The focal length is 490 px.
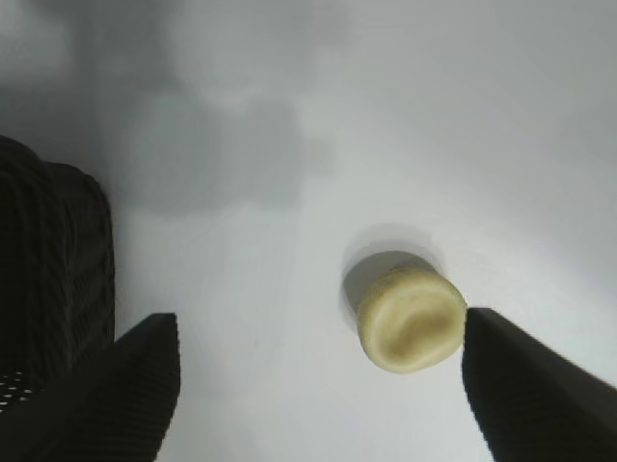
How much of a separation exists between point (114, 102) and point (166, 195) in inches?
2.61

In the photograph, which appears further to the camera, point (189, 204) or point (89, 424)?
point (189, 204)

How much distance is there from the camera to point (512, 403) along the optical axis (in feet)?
0.318

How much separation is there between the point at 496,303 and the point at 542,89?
13.1 cm

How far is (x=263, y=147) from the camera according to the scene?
0.309 meters

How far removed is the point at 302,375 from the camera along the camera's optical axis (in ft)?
1.039

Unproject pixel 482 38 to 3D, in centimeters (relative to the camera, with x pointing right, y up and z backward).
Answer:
(10.1, 10.9, -29.6)

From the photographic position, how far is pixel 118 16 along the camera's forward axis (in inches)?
12.15

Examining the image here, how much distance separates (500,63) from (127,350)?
0.904 ft

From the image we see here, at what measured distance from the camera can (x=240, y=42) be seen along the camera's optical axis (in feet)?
1.005

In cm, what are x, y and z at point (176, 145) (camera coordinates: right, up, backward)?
(-8.5, 4.7, -31.2)

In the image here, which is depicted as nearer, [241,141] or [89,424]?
[89,424]

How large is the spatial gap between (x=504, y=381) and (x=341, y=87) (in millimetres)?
235

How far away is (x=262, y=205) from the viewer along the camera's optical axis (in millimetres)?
311

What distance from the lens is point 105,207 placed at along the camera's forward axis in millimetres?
298

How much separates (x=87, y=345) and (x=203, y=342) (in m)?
0.077

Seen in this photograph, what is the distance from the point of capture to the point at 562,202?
0.300 metres

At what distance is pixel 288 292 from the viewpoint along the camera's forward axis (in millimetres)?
314

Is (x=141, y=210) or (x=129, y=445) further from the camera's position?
(x=141, y=210)

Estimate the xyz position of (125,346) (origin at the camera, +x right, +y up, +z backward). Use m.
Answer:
(-0.037, -0.025, -0.100)

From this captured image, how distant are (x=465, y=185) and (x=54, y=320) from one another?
23.1 centimetres
